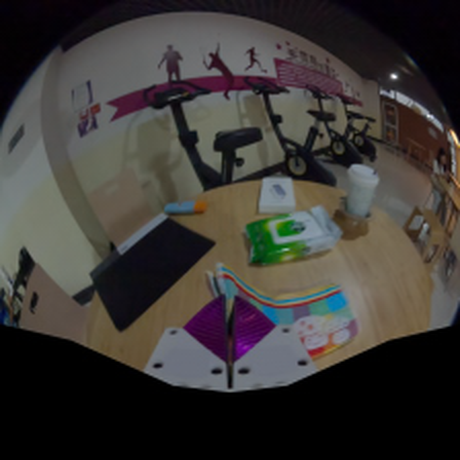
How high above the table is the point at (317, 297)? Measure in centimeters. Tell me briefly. Relative to the table, the height of the point at (317, 297) is 1.6 cm.
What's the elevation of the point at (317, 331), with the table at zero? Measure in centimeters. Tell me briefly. Measured up from the table, the point at (317, 331) is at 1.5 cm.
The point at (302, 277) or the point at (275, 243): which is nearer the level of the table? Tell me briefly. The one that's lower is the point at (302, 277).
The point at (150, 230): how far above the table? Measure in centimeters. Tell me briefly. Measured up from the table, the point at (150, 230) is at 1.7 cm.
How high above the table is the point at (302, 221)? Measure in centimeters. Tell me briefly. The point at (302, 221) is 4.3 cm above the table.
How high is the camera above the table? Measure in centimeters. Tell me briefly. The lens's height over the table is 30.5 cm.
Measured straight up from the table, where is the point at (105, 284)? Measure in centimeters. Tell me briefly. Relative to the table, the height of the point at (105, 284) is 1.5 cm.
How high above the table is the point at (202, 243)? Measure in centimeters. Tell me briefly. The point at (202, 243) is 0.0 cm above the table.
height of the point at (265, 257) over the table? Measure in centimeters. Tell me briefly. The point at (265, 257) is 1.7 cm above the table.
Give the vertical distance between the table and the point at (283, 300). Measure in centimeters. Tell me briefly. Relative to the table, the height of the point at (283, 300) is 1.7 cm.
